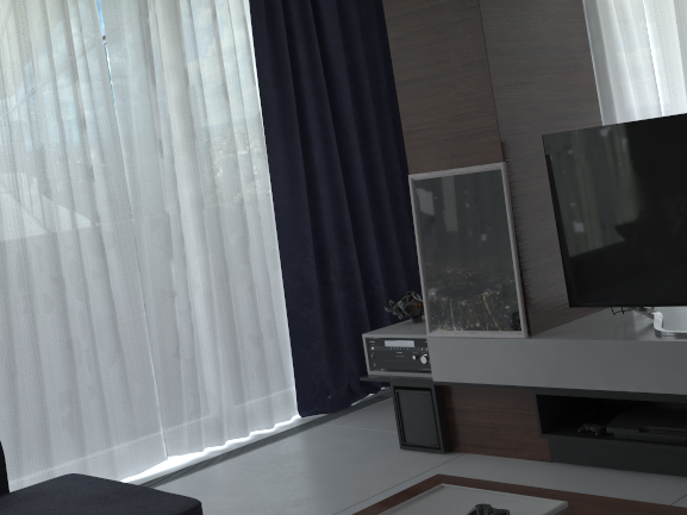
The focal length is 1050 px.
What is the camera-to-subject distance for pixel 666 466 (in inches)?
158

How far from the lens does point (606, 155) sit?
4.12 meters

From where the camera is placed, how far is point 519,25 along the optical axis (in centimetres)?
440

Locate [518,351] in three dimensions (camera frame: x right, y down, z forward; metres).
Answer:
(0.69, 0.36, 4.30)

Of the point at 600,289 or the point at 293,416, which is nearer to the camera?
the point at 600,289

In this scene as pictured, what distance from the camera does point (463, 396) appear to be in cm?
461

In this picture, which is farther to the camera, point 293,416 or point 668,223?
point 293,416

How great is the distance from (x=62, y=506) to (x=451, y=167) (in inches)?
80.8

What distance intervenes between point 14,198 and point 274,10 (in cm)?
190

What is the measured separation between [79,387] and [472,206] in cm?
191

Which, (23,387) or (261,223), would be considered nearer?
(23,387)

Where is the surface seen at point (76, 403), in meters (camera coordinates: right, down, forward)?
(-1.18, 0.65, 4.69)

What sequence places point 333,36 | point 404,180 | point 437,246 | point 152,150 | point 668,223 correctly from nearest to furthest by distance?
1. point 668,223
2. point 437,246
3. point 152,150
4. point 333,36
5. point 404,180

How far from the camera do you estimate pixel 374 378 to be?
488 cm

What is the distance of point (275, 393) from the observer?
18.4 feet

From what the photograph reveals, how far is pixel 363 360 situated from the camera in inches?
238

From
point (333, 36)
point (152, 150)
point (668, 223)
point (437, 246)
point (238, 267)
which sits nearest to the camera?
point (668, 223)

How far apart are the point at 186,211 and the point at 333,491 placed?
5.38 feet

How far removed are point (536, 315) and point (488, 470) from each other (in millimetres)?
643

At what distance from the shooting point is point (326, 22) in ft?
19.4

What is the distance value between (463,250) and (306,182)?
1608 millimetres

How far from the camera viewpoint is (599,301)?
14.0 ft

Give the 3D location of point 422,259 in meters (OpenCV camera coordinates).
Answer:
(0.34, 0.01, 4.60)
